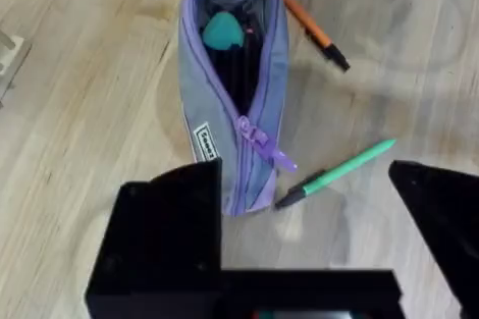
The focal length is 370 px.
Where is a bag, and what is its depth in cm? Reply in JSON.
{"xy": [243, 128], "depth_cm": 29.7}
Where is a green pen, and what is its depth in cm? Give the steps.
Pixel: (318, 181)
Opposite edges: (275, 204), (394, 139)
Span in pixels = √((394 − 275)² + (204 − 139)²) = 136 px
Physical span ≈ 14.3 cm
Depth = focal length × physical span ÷ span in pixels = 370 × 14.3 ÷ 136 = 38.9 cm
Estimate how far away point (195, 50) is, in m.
0.309
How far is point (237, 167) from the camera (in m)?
0.310
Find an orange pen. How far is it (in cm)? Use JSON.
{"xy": [322, 40], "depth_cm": 40.7}
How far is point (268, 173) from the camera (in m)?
0.313
